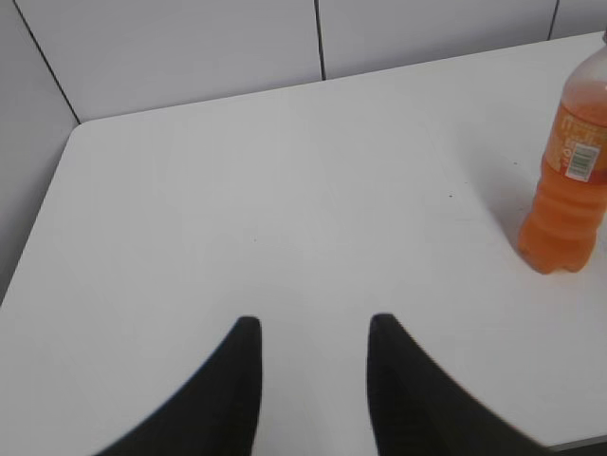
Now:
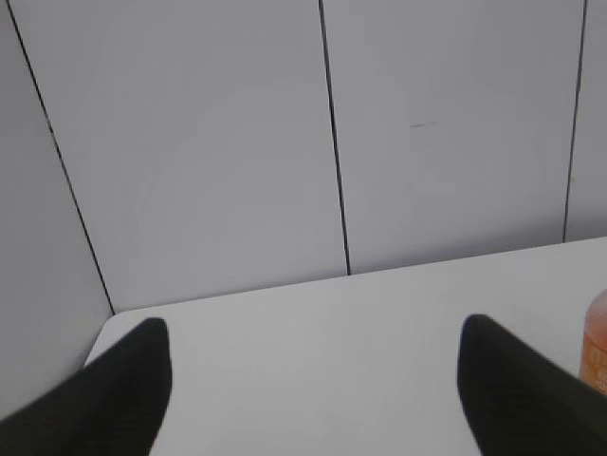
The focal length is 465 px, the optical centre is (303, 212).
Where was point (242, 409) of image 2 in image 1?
[219, 204]
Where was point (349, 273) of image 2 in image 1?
[324, 77]
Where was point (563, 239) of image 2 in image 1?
[549, 36]
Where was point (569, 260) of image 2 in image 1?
[551, 57]
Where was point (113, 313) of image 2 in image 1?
[78, 122]
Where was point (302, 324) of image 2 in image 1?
[275, 128]
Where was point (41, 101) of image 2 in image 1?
out of view
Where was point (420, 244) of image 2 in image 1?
[399, 44]
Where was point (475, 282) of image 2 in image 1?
[453, 82]
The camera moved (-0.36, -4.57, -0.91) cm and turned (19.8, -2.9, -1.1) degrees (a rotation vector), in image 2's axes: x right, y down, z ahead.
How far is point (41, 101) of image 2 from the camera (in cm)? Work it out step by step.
Same point in image 1: out of view, so can't triangulate
Depth by eye ≈ 59.8 cm
